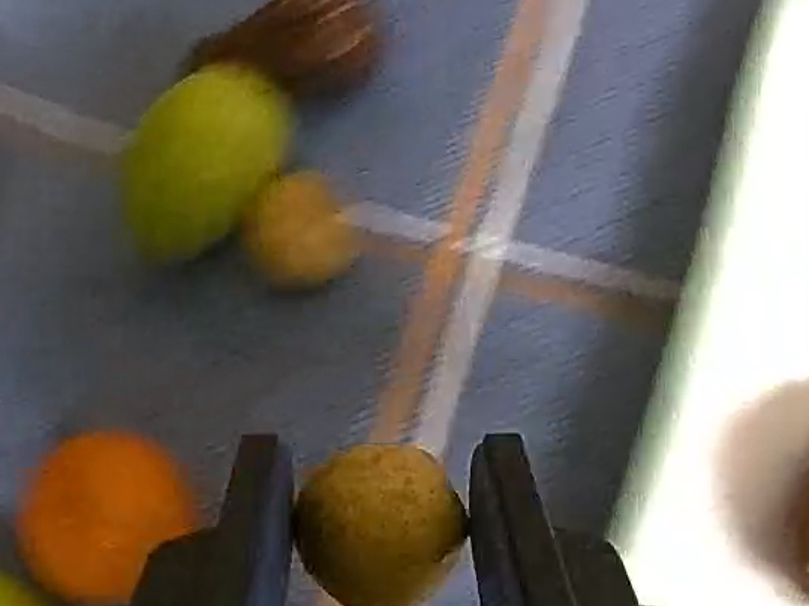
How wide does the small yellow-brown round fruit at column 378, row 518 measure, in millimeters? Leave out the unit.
22
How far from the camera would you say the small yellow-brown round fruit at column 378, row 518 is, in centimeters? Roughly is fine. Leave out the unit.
11
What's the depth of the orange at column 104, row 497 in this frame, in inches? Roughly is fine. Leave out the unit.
7
